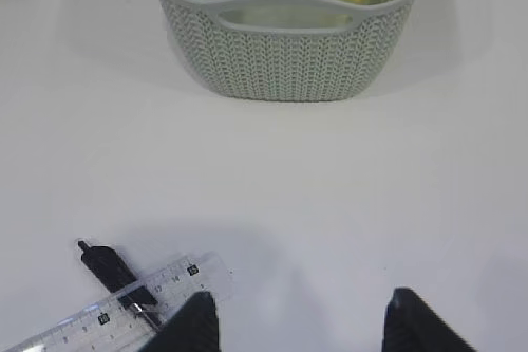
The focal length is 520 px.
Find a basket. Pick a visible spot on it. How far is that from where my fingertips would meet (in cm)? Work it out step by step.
Where the fingertips would meet: at (299, 306), depth: about 12.1 cm
Basket: at (282, 37), depth: about 28.0 cm
Forward = object depth - fingertip depth = 28.0 - 12.1 = 15.9 cm
Right of the fingertips: about -1.0 cm
Down from the fingertips: about -11.1 cm
Total distance = sqrt(forward^2 + right^2 + down^2) = sqrt(15.9^2 + (-1.0)^2 + (-11.1)^2) = 19.4 cm
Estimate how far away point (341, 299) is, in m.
0.284
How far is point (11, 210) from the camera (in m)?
0.305
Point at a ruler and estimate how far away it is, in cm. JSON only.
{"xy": [81, 337], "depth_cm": 26.1}
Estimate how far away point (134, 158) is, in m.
0.325
